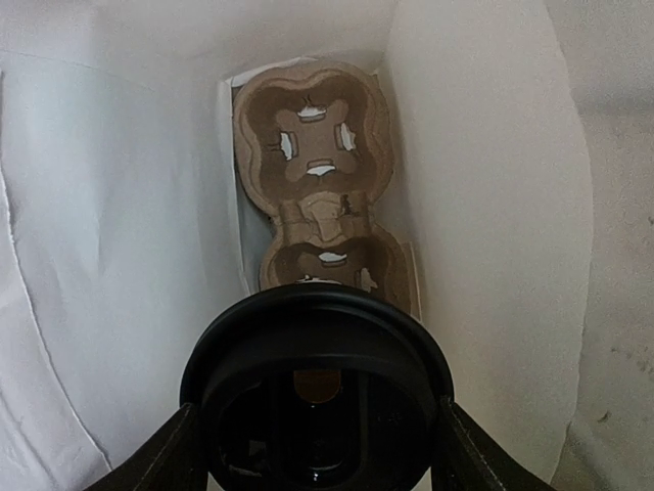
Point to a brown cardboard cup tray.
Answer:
(317, 163)

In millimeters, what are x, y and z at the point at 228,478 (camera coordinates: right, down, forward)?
(-28, 72, 90)

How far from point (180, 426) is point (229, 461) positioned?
0.079 feet

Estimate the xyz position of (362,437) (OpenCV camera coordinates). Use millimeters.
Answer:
(13, 56, 92)

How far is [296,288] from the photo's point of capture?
0.320ft

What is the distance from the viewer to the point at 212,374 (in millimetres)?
92

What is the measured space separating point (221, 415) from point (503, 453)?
0.07 meters

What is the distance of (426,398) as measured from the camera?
0.09 m

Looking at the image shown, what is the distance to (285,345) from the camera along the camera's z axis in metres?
0.09

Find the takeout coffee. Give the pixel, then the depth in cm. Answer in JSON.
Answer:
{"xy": [317, 409], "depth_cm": 9.3}

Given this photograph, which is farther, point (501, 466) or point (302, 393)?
point (302, 393)

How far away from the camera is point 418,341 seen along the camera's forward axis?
97 millimetres

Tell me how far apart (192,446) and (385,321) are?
6.6 centimetres

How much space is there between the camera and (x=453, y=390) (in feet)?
0.32

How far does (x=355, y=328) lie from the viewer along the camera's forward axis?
92 millimetres

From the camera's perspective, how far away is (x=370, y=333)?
0.09m

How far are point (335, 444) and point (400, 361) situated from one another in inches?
1.33
